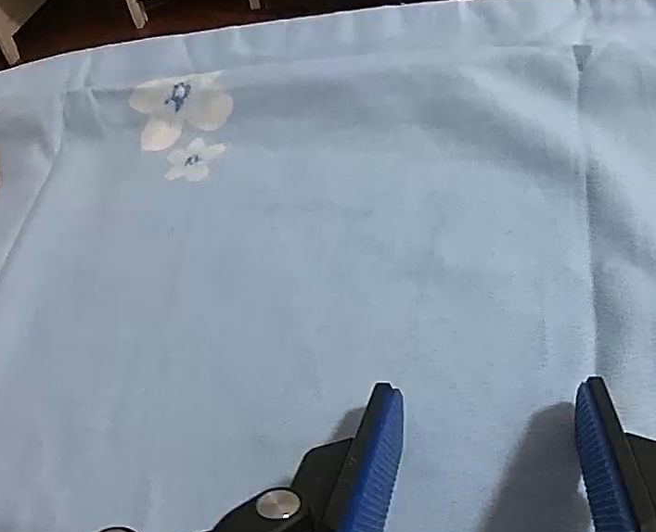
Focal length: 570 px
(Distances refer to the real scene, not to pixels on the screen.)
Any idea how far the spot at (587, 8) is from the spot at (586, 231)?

about 9.7 centimetres

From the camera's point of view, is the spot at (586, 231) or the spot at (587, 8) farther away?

the spot at (587, 8)

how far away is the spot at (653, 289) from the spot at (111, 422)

about 14.9 centimetres

